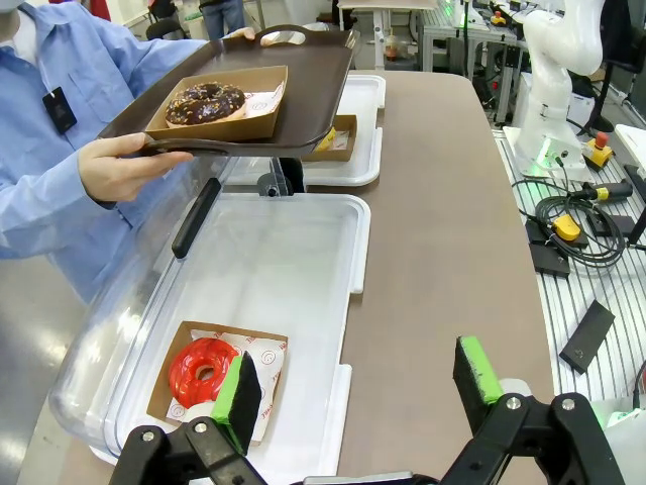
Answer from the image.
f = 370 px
Along the optical axis, the point at (560, 200) lies beyond the point at (384, 199) by 19.4 cm.
In terms of distance to the camera, between the point at (391, 213) and the point at (280, 332) the larger belongs to the point at (391, 213).
The range from the camera to the point at (599, 169) is 92.0 cm.
In the depth comparison of the point at (524, 184) and the point at (425, 285), the closer one is the point at (425, 285).
The 3D distance between the point at (524, 184) and the point at (599, 169) comes to 35.7 cm.
